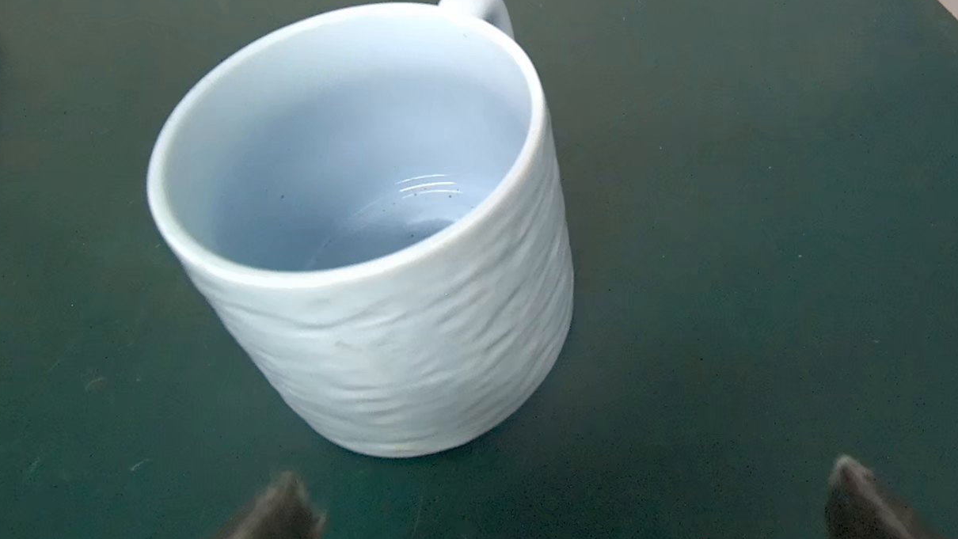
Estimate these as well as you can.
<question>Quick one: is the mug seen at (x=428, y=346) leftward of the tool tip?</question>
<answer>yes</answer>
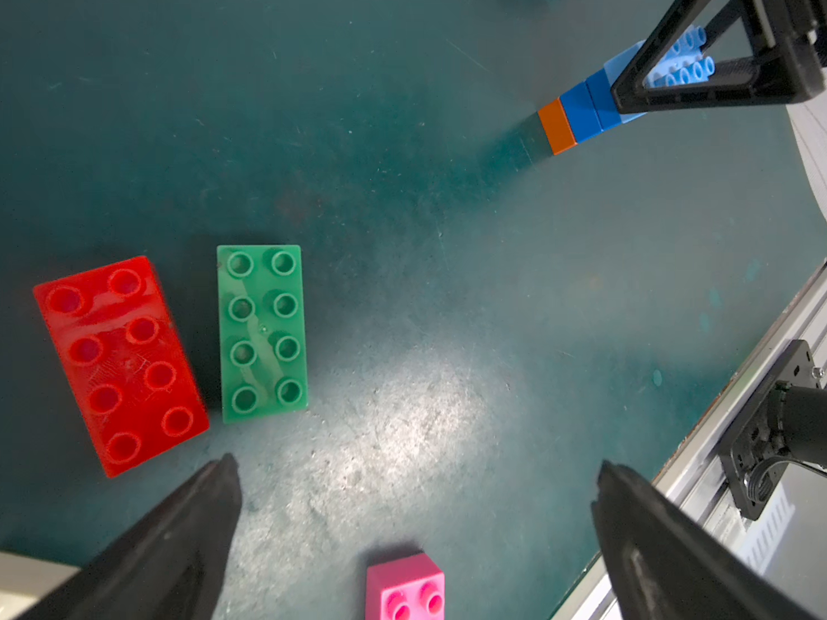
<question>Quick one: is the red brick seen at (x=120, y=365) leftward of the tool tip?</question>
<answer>yes</answer>
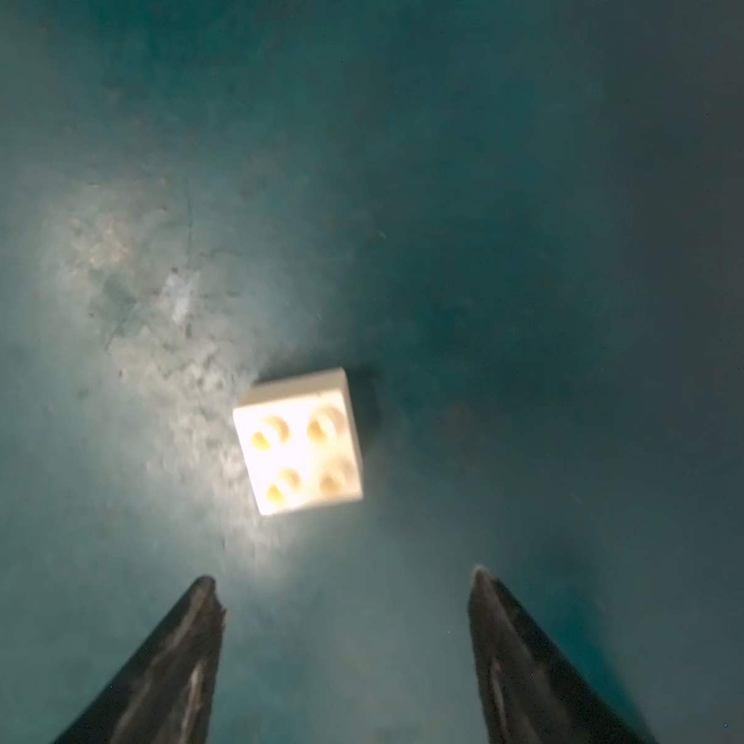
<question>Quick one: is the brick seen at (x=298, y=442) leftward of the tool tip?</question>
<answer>yes</answer>
